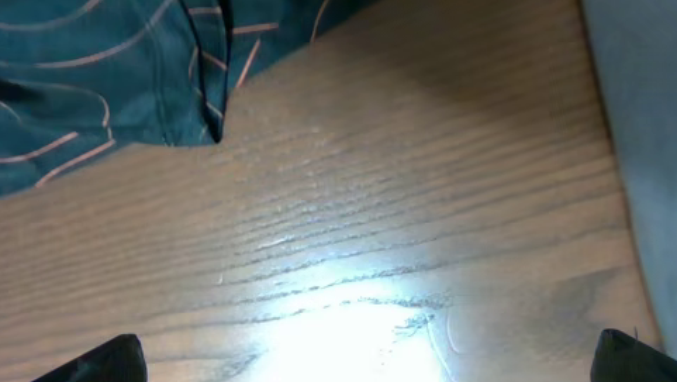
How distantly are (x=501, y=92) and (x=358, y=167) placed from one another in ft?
0.215

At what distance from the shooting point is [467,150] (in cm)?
18.5

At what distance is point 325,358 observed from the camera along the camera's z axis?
0.207 metres

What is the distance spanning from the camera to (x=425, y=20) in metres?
0.181

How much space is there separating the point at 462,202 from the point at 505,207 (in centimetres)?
1.8

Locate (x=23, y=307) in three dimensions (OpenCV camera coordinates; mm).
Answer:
(-152, 57, 227)

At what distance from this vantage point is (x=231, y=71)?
19.6 centimetres

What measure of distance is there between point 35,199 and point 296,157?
0.125 meters

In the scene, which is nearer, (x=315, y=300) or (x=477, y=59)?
(x=477, y=59)

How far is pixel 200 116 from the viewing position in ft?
0.657

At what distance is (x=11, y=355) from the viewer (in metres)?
0.232

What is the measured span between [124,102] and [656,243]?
224mm

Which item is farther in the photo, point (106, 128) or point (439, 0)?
point (106, 128)

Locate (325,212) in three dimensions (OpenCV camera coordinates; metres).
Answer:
(-0.005, 0.009, 0.198)

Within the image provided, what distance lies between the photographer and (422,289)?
0.643 feet

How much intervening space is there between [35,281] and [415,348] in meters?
0.183

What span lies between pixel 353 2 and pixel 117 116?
11.3cm

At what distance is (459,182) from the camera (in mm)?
188

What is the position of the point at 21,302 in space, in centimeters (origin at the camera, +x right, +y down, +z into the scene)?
(-15.3, 5.4, 22.7)

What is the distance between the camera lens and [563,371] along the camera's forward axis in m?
0.191
